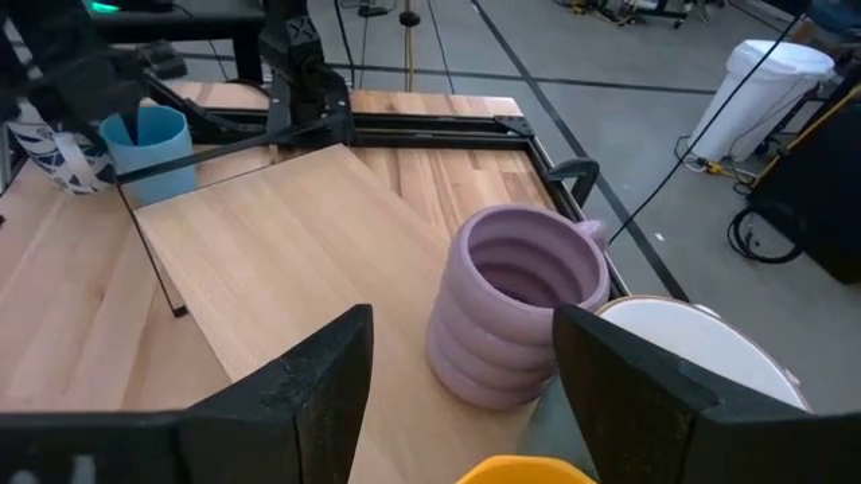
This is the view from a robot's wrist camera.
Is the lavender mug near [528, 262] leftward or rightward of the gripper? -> Right.
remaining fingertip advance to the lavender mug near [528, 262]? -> Approximately 15.8 centimeters.
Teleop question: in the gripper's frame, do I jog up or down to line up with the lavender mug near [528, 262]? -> Down.
